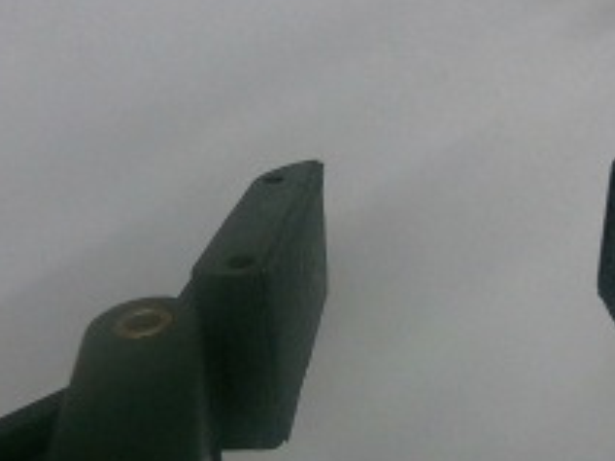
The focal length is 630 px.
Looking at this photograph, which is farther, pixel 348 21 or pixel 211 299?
pixel 348 21

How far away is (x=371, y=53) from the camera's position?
0.193 metres

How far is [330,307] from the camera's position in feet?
0.573

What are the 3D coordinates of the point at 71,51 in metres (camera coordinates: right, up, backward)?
(-0.064, 0.050, -0.189)

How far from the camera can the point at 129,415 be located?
0.065 meters

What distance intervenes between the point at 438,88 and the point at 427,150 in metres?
0.021

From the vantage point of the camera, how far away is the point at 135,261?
0.176 metres

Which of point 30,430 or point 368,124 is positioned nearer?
point 30,430

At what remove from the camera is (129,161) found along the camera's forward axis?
7.17 inches

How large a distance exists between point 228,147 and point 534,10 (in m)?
0.110

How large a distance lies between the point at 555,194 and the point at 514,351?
0.050 metres

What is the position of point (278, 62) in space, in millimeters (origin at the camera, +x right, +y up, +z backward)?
(-8, 50, -191)

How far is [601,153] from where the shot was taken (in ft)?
0.621

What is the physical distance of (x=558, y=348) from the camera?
0.174m

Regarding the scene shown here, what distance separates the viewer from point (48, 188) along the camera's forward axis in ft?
0.589

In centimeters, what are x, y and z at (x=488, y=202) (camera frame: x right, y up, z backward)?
(5.4, 0.8, -18.4)

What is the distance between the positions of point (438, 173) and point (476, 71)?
0.122 feet

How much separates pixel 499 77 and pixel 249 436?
14.8 cm

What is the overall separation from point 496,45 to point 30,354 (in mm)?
158

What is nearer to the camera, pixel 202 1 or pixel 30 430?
pixel 30 430

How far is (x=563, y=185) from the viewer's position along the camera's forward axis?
7.33 inches
